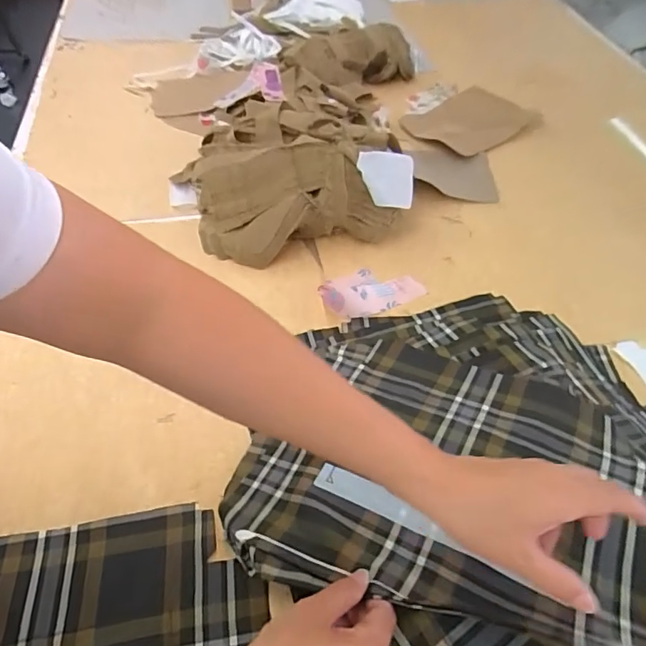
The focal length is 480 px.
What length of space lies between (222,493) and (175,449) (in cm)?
7.2

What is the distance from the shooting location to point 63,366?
1.745 feet

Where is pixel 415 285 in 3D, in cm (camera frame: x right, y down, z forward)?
(12.2, -4.9, 62.7)

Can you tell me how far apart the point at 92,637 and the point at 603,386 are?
55.2 centimetres

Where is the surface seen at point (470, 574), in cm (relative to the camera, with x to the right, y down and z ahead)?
(11.1, 19.0, 35.9)

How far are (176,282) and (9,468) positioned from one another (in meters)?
0.34

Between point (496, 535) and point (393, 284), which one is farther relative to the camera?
point (393, 284)

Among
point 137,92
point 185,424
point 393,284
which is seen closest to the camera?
point 185,424

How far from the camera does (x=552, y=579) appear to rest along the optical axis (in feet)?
0.93

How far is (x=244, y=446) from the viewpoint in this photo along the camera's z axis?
0.49 meters

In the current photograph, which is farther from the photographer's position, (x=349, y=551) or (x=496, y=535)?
(x=349, y=551)

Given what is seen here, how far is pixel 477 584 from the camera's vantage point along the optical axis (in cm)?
35.4

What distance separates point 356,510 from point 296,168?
45.8 centimetres

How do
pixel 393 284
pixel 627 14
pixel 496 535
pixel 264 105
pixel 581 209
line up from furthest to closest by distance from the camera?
pixel 627 14, pixel 264 105, pixel 581 209, pixel 393 284, pixel 496 535

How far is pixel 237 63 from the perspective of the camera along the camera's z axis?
944mm

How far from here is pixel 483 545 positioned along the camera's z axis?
28.8cm

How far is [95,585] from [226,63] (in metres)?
0.91

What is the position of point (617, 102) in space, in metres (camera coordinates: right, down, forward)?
(0.545, -0.409, 0.875)

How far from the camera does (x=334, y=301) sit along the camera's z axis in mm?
581

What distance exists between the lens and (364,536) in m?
0.39

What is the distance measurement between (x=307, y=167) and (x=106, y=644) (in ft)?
1.87

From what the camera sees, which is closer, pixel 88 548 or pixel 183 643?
pixel 183 643

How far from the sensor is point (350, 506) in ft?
1.34
